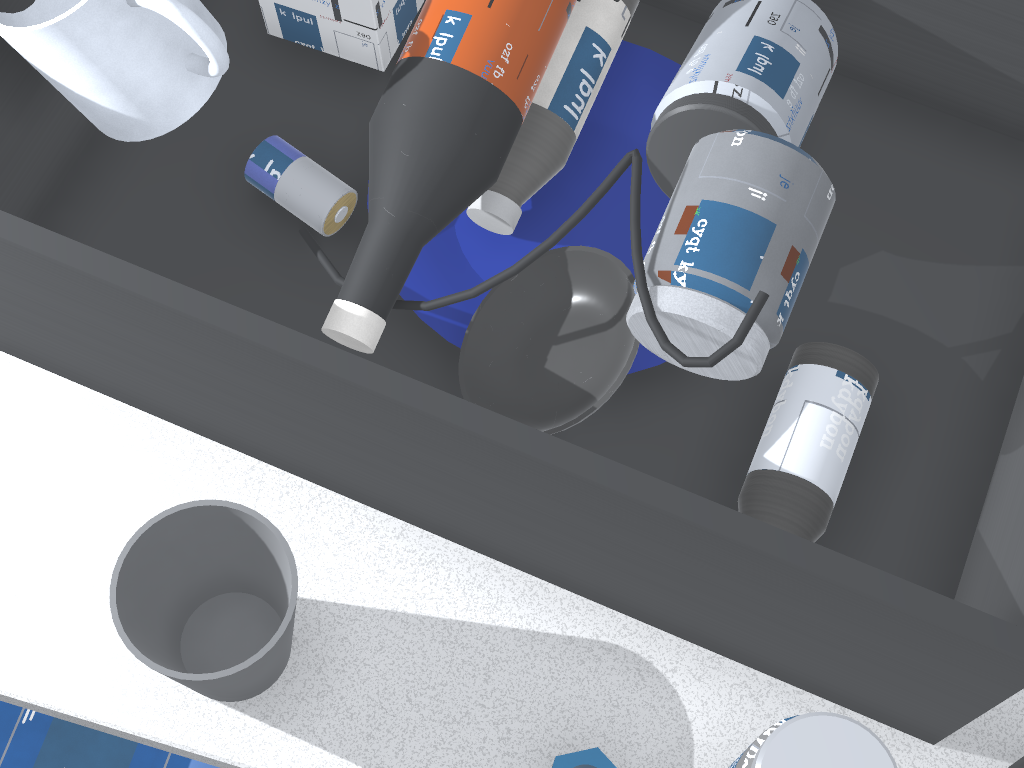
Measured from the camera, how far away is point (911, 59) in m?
0.920

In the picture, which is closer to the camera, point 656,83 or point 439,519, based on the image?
point 439,519

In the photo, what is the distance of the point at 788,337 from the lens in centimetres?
88.0

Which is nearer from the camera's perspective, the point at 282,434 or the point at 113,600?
the point at 113,600

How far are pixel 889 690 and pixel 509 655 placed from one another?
19.8 centimetres

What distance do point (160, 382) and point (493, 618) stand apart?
21.8 cm

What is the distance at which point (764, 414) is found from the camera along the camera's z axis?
0.859 metres

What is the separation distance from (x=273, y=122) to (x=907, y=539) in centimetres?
45.6

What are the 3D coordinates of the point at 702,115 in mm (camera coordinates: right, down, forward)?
(102, -143, 794)

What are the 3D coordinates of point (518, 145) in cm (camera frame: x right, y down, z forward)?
(0.4, -13.8, 86.2)

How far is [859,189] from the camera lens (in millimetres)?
924

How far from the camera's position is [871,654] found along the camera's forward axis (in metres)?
0.707

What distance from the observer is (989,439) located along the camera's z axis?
0.858 m

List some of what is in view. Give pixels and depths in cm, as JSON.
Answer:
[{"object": "bottle", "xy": [556, 110], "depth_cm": 86.6}, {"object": "mug", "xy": [124, 59], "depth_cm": 75.4}]

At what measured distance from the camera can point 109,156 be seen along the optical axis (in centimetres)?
91.2

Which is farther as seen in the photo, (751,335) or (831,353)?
(831,353)

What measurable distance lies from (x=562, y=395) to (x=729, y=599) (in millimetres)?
153

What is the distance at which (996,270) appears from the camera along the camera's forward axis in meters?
0.904
